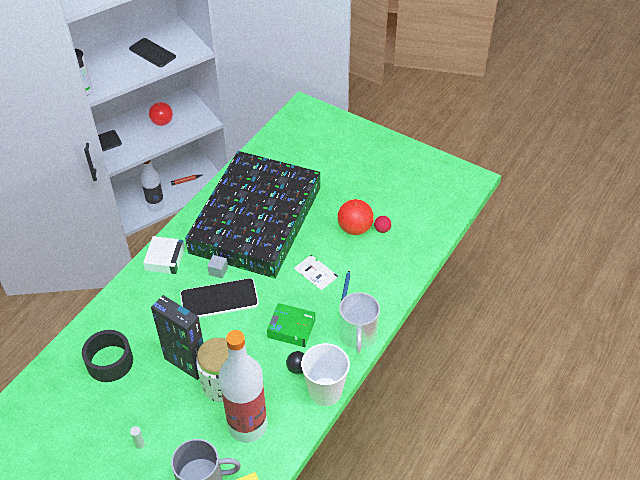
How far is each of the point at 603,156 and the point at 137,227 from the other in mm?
1673

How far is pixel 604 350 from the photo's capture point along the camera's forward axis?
258.9 centimetres

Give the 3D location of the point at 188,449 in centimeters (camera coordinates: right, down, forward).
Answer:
(-23.9, 38.0, 156.5)

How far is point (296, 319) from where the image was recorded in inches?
69.82

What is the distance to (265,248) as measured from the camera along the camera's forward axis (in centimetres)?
186.2

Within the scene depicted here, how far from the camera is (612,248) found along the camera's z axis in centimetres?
284.3

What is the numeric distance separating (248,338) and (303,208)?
341mm

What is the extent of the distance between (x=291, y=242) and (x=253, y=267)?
0.110 metres

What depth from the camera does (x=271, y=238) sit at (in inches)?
74.01

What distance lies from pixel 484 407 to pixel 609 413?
1.160ft

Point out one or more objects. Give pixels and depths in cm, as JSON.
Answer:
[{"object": "bottle", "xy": [242, 391], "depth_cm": 148.6}, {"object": "block", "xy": [217, 266], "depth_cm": 186.1}]

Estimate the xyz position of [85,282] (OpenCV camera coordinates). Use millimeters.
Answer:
(-738, 134, 2713)

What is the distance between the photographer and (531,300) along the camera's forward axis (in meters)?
2.708

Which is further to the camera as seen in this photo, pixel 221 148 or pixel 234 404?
pixel 221 148

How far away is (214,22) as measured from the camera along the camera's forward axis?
8.187 feet

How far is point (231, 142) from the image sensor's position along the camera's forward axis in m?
2.856

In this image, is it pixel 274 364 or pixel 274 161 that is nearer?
pixel 274 364
